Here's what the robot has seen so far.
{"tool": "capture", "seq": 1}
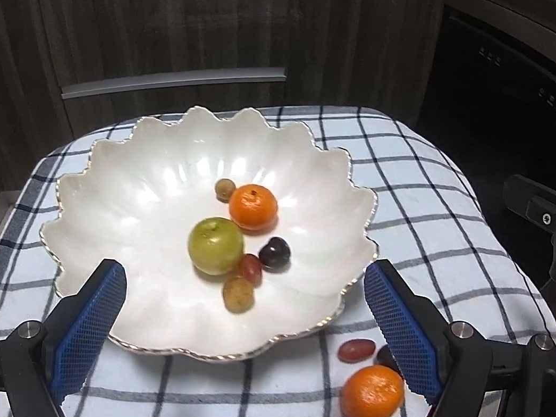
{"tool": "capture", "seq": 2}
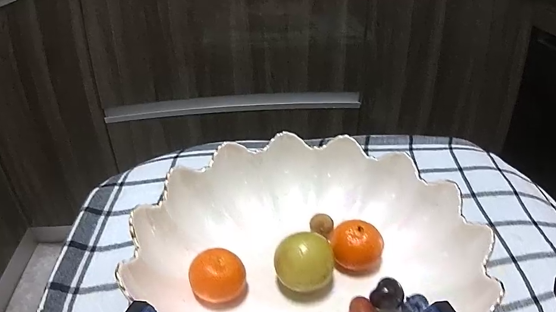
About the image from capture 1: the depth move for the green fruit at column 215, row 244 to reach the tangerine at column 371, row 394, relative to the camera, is closer
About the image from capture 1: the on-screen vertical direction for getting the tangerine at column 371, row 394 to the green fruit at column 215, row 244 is up
